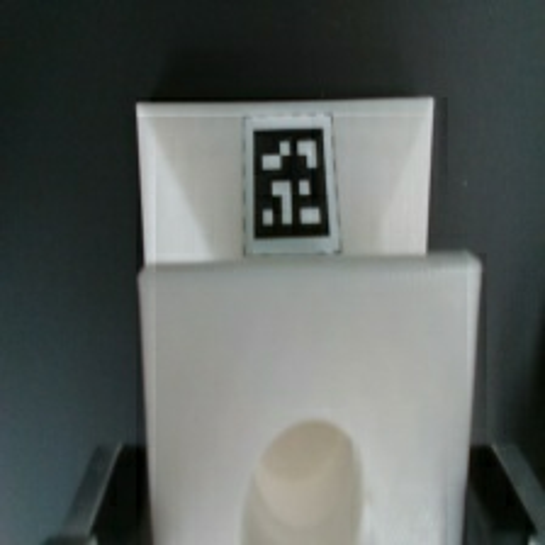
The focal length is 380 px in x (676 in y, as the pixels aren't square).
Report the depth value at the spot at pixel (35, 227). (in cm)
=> The camera is 12.2 cm from the spot at pixel (35, 227).
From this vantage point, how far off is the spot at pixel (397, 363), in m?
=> Roughly 0.068 m from the viewpoint.
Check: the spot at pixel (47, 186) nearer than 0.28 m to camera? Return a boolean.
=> true
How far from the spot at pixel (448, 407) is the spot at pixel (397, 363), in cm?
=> Around 1.1 cm, point to point.
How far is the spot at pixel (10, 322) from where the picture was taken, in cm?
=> 12.5 cm from the camera.
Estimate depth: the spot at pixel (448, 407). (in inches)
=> Roughly 2.7 in.
